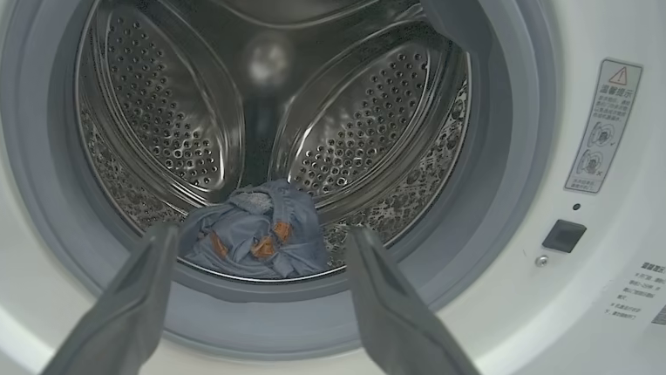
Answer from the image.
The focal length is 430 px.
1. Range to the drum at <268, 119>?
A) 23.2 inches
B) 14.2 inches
A
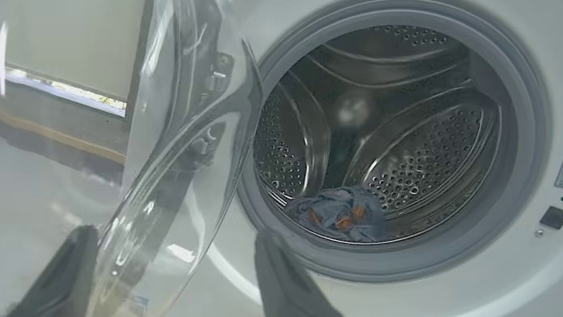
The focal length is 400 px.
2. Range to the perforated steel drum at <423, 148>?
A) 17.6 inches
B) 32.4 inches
B
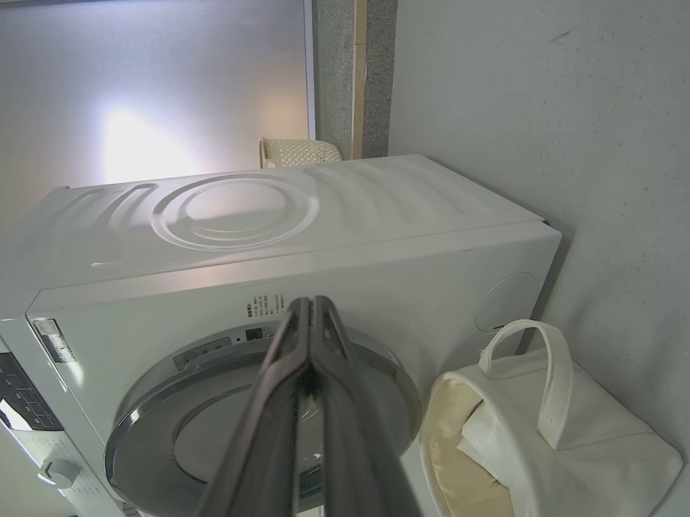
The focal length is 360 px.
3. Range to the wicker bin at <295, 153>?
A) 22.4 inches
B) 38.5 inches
B
